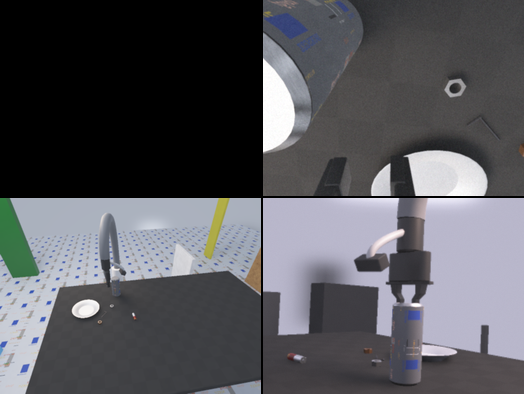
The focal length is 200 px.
Q1. The nut at pixel x=456, y=90 and the can at pixel x=290, y=63: which one is nearer to the camera? Reply in plain English.
A1. Of the nut at pixel x=456, y=90 and the can at pixel x=290, y=63, the one in front from the camera's view is the can.

Q2. From where this photo was taken, how far away is the plate at pixel x=437, y=184? [meters] Round it. Reply in plain English.
A2. Relative to the camera, the plate at pixel x=437, y=184 sits at a depth of 0.28 m.

Q3. Compute the depth of the point at x=285, y=9 in camera coordinates. [meters] Round it. Reply in plain English.
A3. Looking through the camera, the point at x=285, y=9 is about 0.08 m away.

Q4. Could you estimate how far the point at x=431, y=159 is from the camera? [meters] Round it. Reply in plain English.
A4. The image puts the point at x=431, y=159 at a depth of 0.25 m.

Q5. Work out how far the point at x=490, y=130 is from the camera's viewpoint. [meters] Round it. Reply in plain English.
A5. In camera coordinates, the point at x=490, y=130 has a depth of 0.23 m.

